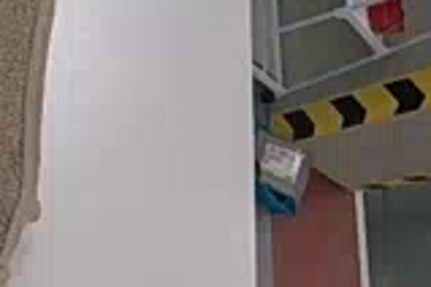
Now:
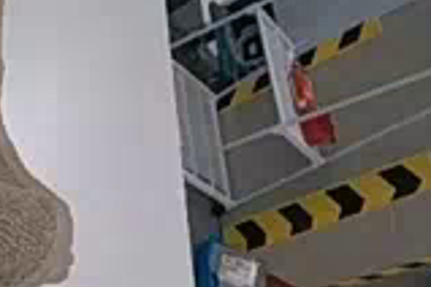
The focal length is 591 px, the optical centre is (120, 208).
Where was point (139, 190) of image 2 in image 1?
[205, 54]
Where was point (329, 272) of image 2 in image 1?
[374, 170]
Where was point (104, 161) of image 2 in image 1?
[170, 17]
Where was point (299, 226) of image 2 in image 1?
[351, 119]
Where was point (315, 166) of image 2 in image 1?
[377, 56]
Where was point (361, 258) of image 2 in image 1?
[412, 158]
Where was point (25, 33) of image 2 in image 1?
out of view
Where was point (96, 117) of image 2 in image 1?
out of view
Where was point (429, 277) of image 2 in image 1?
out of view
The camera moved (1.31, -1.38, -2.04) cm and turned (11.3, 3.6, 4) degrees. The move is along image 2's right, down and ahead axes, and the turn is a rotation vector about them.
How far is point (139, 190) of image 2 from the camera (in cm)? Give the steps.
Match in image 1: (205, 54)
Lens distortion: small
With the camera's turn undone = (205, 54) rotated by (-11.3, -3.6, -4) degrees = (159, 170)
Disparity in x = 159 − 139 = 20 px
Pixels from centre = 159 − 120 = 39 px
Depth = (focal length × move right − pixels from centre × move ahead) / disparity = (591 × 1.31 − 39 × (-2.04)) / 20 = (774.21 − (-79.56)) / 20 = 853.77 / 20 = 42.7 cm
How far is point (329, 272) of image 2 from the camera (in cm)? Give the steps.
Match in image 1: (374, 170)
Lens distortion: small
With the camera's turn undone = (374, 170) rotated by (-11.3, -3.6, -4) degrees = (333, 270)
Disparity in x = 333 − 329 = 4 px, too small to triangulate
Depth ≈ 258.1 cm
